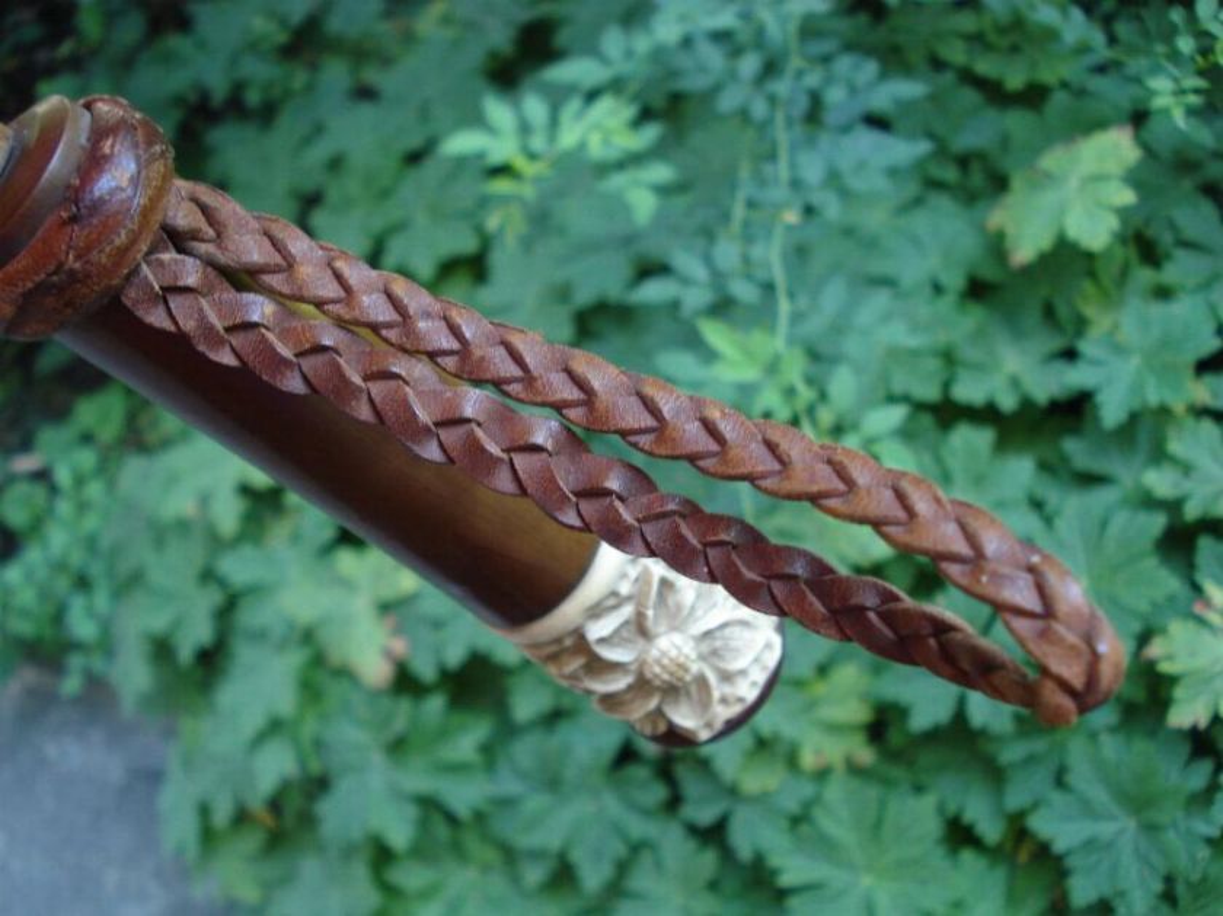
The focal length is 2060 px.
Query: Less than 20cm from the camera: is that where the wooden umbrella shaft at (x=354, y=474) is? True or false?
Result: false
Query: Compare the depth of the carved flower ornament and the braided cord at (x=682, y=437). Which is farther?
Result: the carved flower ornament
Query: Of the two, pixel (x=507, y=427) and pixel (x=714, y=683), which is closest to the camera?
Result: pixel (x=507, y=427)
